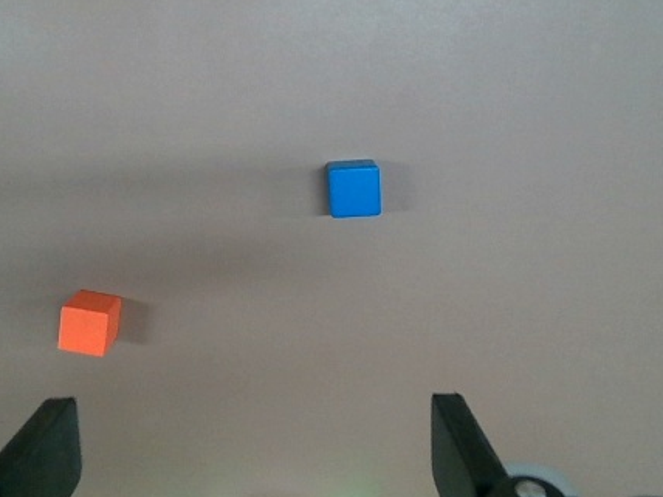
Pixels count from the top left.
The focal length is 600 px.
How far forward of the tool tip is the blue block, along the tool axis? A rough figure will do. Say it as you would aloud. forty-three centimetres
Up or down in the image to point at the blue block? up
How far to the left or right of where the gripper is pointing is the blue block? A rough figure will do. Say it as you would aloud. right by seven centimetres
